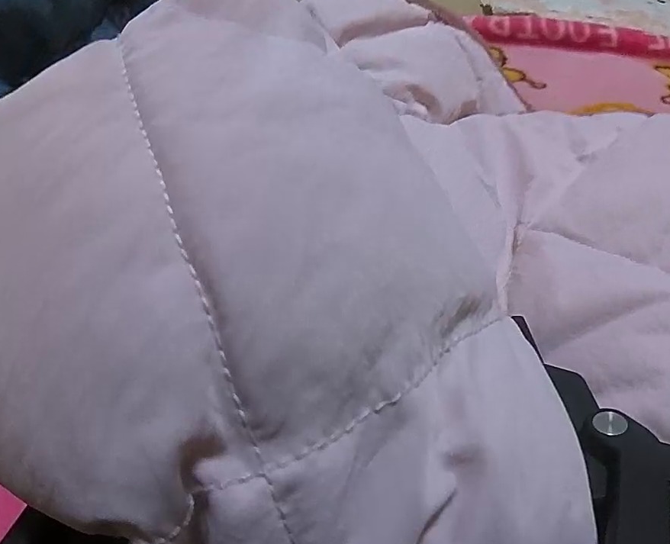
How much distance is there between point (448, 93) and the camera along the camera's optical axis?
21.0cm

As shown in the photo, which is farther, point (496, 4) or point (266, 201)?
point (496, 4)

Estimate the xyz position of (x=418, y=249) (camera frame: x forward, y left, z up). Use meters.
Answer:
(0.070, -0.013, 0.003)

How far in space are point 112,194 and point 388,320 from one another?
0.042 m

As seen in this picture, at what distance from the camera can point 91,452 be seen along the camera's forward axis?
0.172 ft

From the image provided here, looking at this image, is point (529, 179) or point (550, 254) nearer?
point (550, 254)

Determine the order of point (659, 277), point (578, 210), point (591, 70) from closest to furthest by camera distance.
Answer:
point (659, 277)
point (578, 210)
point (591, 70)

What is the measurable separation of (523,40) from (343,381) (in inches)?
25.38

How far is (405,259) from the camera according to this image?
0.224 ft

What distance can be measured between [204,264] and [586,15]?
0.983 m

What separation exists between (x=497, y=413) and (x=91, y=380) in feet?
0.185

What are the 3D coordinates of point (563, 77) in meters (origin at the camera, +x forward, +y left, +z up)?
(0.485, -0.273, 0.235)

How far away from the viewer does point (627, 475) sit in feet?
0.190

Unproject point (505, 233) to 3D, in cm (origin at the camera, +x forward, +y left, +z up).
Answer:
(13.9, -5.3, 1.2)

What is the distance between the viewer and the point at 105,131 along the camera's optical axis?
0.206 ft

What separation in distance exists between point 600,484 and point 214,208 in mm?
71

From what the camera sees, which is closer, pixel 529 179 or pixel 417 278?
pixel 417 278

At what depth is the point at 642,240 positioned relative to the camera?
0.128 metres

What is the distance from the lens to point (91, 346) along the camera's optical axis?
54mm

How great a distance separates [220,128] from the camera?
0.211ft

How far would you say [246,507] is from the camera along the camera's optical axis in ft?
0.176

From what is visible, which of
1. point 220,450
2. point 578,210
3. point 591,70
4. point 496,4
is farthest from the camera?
point 496,4
